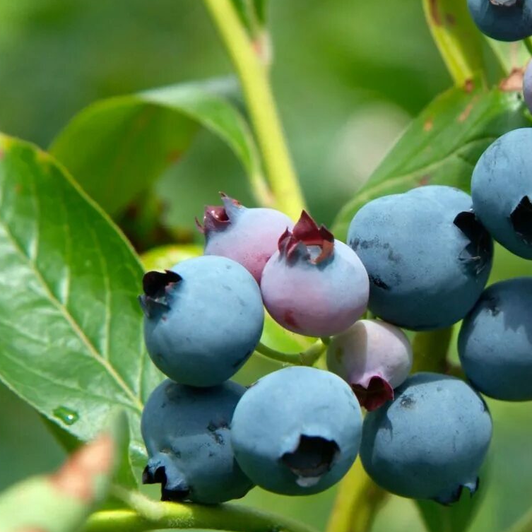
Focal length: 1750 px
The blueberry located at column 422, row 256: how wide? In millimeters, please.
approx. 15 millimeters
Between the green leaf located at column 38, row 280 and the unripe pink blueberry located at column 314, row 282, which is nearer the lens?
the unripe pink blueberry
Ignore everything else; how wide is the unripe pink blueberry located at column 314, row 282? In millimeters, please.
approx. 11 millimeters
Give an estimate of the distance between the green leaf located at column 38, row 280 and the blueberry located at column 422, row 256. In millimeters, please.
approx. 59 millimeters
